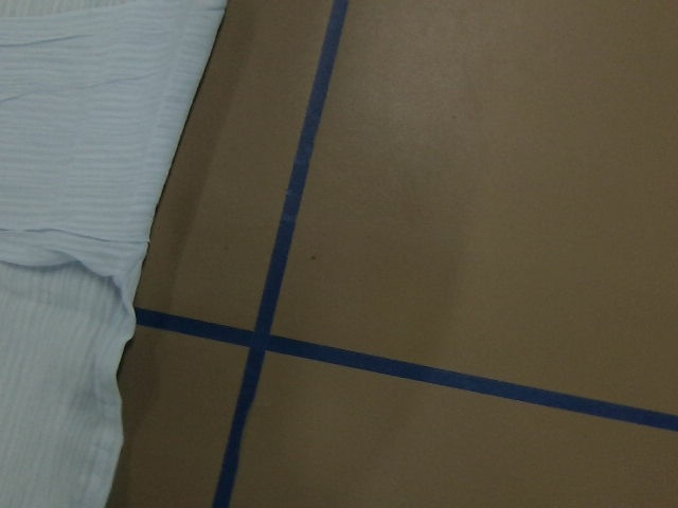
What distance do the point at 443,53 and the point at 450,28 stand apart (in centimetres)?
1.9

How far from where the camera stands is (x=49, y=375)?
11.35 inches

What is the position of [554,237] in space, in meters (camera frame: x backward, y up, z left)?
(-0.317, 0.010, -0.139)

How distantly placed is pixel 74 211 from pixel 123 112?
2.65 inches

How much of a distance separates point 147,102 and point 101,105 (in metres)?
0.030

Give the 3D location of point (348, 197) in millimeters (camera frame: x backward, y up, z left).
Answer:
(-311, 35, -5)

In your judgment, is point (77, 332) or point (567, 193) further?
point (567, 193)

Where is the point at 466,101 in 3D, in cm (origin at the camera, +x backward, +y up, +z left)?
(-32.2, 10.0, -8.3)

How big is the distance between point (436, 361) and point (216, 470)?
148mm

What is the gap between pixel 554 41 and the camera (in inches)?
12.97

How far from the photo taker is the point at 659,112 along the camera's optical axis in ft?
1.081

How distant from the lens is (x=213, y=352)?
0.297 meters

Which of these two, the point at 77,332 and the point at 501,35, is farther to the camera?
the point at 501,35

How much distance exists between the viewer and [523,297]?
0.312 m

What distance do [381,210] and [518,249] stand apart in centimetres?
9.2

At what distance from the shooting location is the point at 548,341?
0.311m

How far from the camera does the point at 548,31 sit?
0.330m

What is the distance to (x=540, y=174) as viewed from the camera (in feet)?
1.051

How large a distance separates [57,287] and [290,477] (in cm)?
18.0

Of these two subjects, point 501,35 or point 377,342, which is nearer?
point 377,342

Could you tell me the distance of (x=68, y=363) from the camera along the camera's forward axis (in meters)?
0.289
